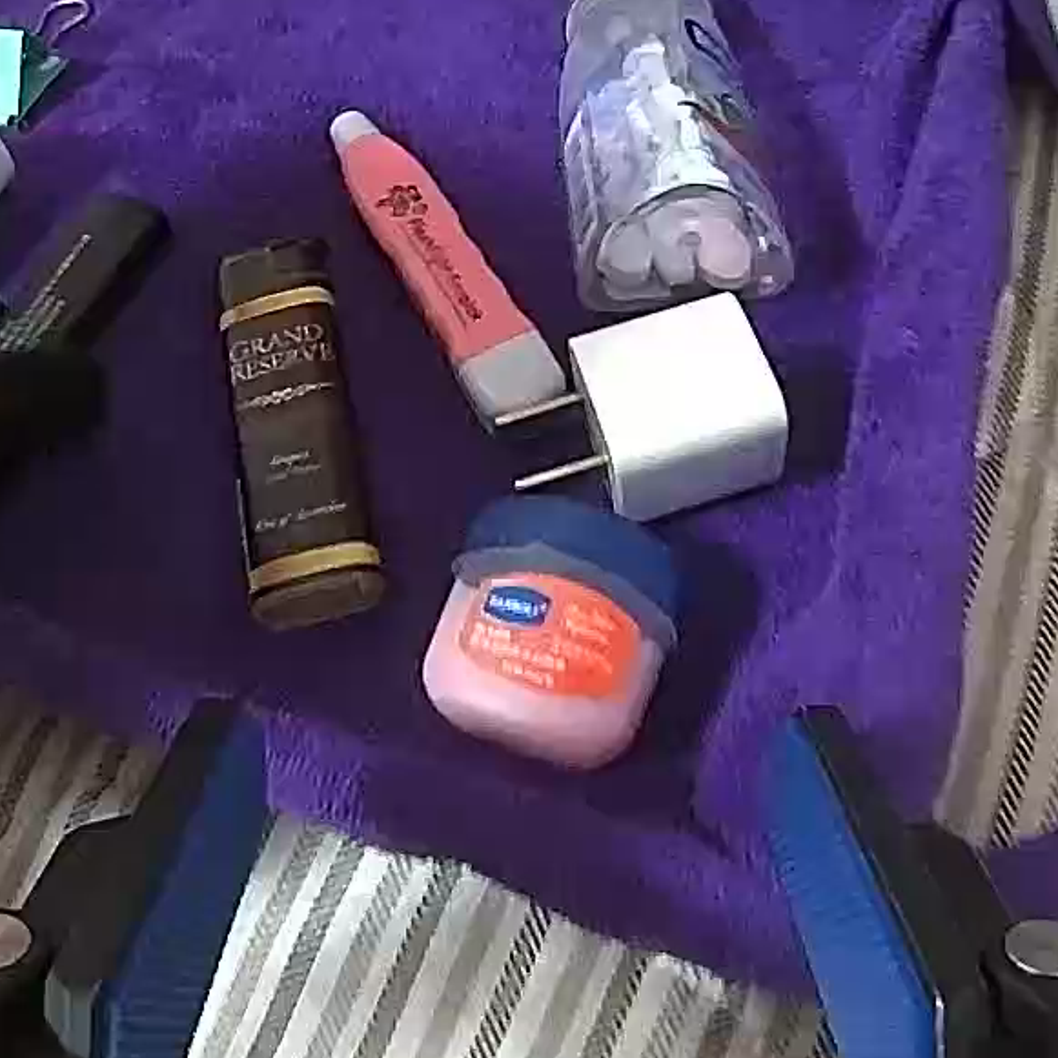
Query: If the wrist camera were aimed at the brown Grand Reserve tube, which way should it pan to aim at the pink balm jar, left or right?
Result: right
Query: Which side of the brown Grand Reserve tube, right or left from the camera's view, is nearer to the pink balm jar for a hand to reach in?
Result: right
